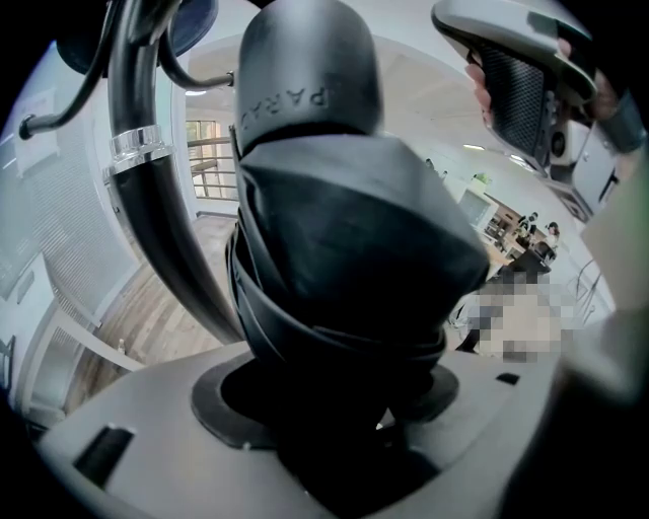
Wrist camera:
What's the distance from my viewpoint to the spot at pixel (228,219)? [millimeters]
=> 1777
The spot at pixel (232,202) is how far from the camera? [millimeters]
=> 1871
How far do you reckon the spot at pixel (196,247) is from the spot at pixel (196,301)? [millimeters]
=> 61
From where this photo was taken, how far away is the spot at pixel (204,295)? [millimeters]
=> 137
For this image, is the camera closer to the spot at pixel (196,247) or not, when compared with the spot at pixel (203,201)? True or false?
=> true
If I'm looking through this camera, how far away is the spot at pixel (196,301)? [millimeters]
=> 132
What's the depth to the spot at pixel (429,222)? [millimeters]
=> 61
